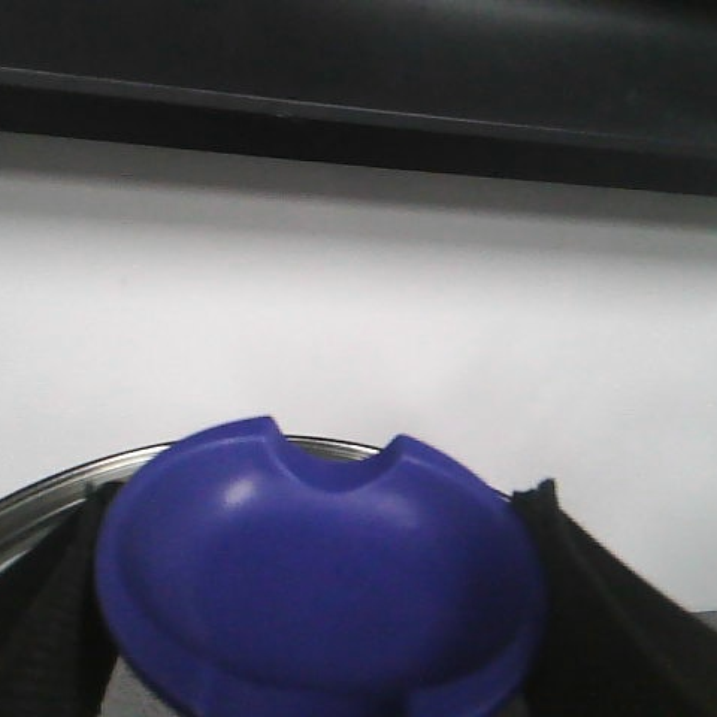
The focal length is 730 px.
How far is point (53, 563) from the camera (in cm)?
8.3
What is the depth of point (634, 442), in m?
0.469
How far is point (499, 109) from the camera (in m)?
0.312
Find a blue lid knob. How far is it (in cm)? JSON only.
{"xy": [280, 581], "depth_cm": 10.4}
